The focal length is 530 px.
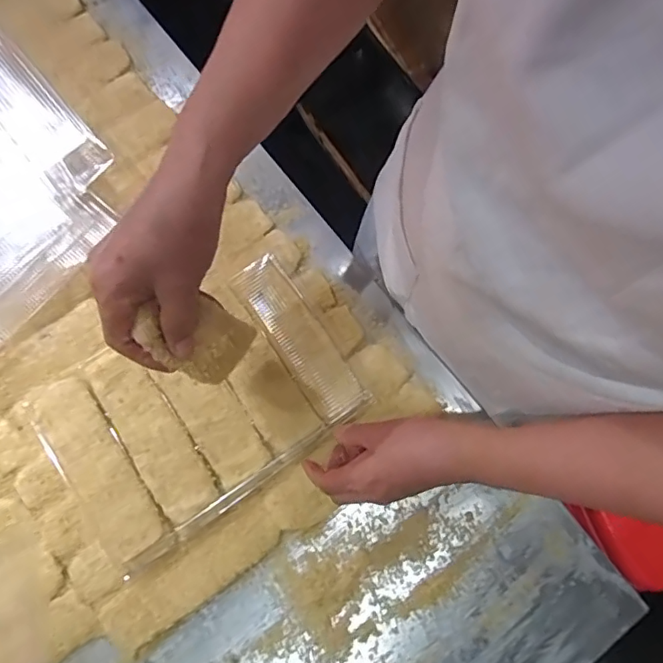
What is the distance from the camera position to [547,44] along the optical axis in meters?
0.21

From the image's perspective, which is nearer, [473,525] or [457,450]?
[457,450]

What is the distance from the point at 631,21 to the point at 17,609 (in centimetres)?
67.2

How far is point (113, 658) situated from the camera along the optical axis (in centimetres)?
52.9

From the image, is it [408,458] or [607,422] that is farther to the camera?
[408,458]

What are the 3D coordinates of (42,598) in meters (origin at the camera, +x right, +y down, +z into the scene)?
(-0.293, 0.270, 0.541)

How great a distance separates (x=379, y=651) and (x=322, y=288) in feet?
1.24

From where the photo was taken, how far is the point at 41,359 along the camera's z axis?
0.60 metres

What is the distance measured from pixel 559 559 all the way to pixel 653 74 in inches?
19.90

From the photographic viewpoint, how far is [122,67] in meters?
0.68

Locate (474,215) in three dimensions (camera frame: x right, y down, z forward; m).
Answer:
(0.090, -0.073, 0.335)

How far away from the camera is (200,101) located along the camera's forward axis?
32.0 cm

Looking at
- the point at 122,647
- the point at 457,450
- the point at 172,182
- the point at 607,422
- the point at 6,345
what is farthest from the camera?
the point at 6,345

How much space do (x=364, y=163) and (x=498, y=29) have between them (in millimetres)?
1224

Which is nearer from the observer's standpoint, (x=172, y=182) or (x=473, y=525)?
(x=172, y=182)

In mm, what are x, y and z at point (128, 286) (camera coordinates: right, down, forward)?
(-123, -27, 323)

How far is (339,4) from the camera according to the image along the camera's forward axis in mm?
345

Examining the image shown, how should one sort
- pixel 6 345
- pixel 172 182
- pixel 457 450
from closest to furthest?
pixel 172 182 < pixel 457 450 < pixel 6 345

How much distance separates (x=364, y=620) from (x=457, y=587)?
0.10 meters

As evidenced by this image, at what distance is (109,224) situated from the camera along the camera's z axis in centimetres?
59.4

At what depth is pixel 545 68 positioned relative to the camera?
0.21 meters

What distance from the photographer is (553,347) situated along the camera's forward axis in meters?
0.34

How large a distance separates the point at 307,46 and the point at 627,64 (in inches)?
8.27
